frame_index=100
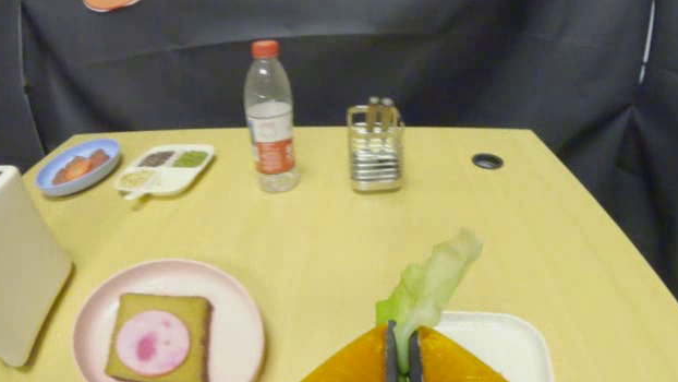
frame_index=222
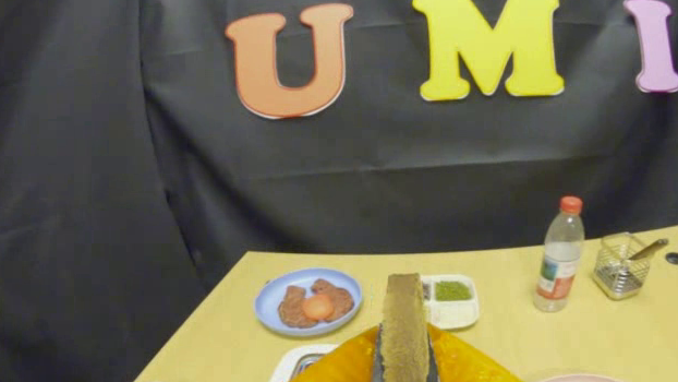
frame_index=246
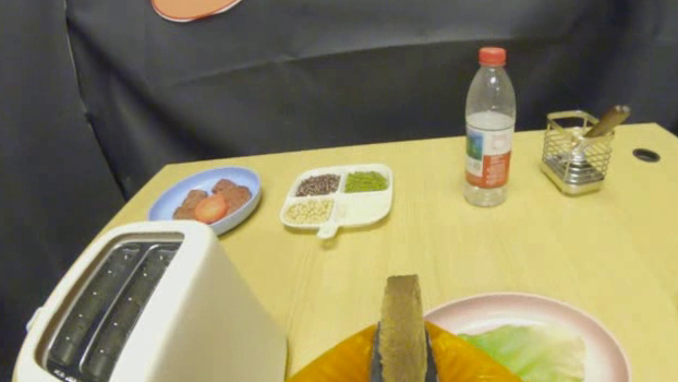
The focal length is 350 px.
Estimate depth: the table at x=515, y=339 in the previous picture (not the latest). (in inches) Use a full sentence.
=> Along the camera's viewing axis, the table at x=515, y=339 in the previous picture (not the latest) is 17.8 inches out.
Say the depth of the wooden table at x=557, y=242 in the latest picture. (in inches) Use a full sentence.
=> Measured from the camera, the wooden table at x=557, y=242 in the latest picture is 14.0 inches away.
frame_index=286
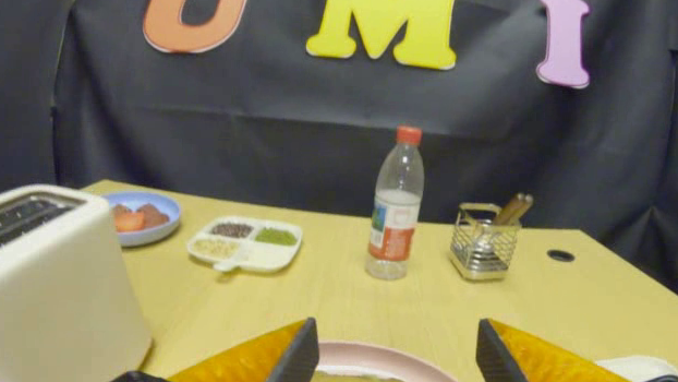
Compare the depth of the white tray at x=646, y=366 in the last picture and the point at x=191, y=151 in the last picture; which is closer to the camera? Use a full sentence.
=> Looking at the white tray at x=646, y=366 in the last picture and the point at x=191, y=151 in the last picture, what sits nearer the lens is the white tray at x=646, y=366 in the last picture.
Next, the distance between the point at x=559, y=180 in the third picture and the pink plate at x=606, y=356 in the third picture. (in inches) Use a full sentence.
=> The direct distance between the point at x=559, y=180 in the third picture and the pink plate at x=606, y=356 in the third picture works out to 12.9 inches.
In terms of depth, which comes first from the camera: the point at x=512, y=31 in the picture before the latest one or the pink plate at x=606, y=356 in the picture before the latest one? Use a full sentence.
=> Of the point at x=512, y=31 in the picture before the latest one and the pink plate at x=606, y=356 in the picture before the latest one, the camera is closer to the pink plate at x=606, y=356 in the picture before the latest one.
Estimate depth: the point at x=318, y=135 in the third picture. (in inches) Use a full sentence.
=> The point at x=318, y=135 in the third picture lies at roughly 31.4 inches from the camera.
